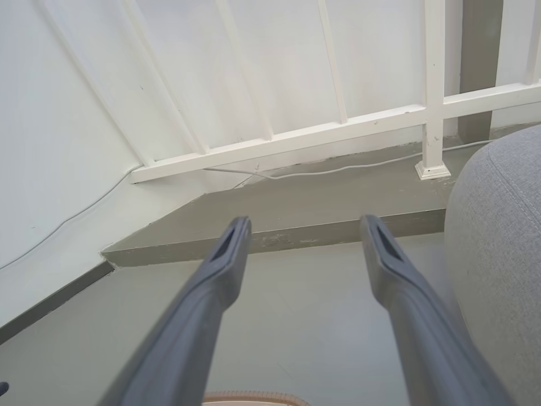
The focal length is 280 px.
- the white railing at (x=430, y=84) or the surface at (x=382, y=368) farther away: white railing at (x=430, y=84)
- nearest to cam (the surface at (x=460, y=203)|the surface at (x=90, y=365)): surface at (x=460, y=203)
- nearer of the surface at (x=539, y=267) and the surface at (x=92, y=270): surface at (x=539, y=267)
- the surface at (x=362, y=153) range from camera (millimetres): 866
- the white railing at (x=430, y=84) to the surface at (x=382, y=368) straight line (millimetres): 561
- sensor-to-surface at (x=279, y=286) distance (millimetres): 652
